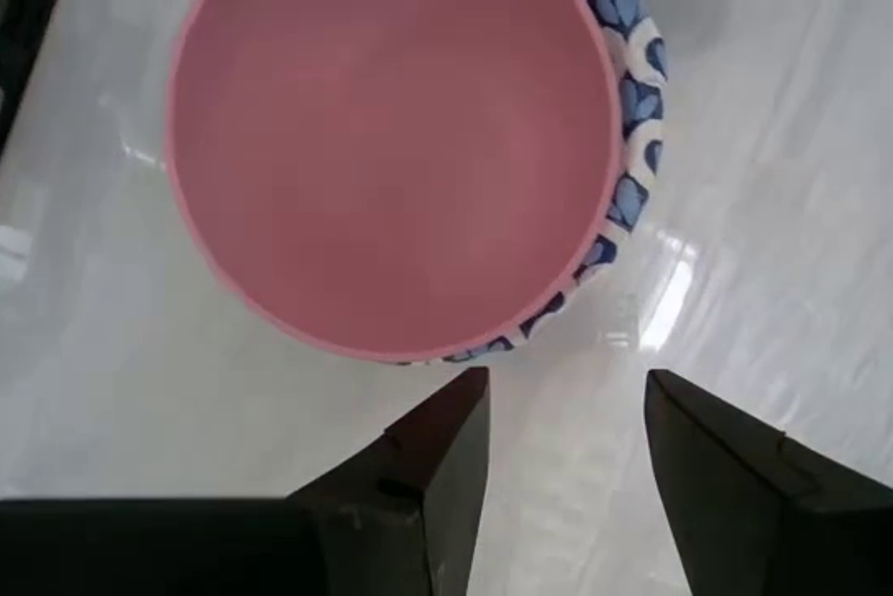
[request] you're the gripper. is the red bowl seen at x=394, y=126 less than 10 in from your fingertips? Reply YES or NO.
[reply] YES.
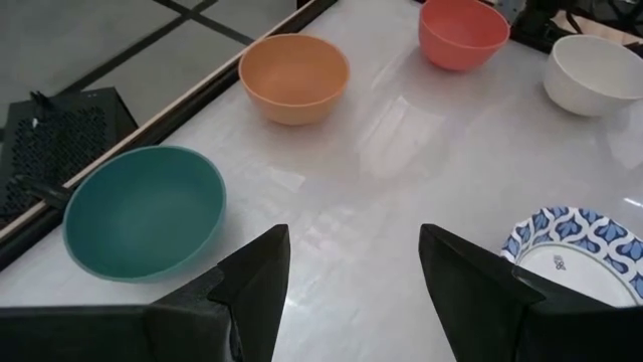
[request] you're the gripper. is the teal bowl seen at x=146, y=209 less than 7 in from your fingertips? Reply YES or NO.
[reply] NO.
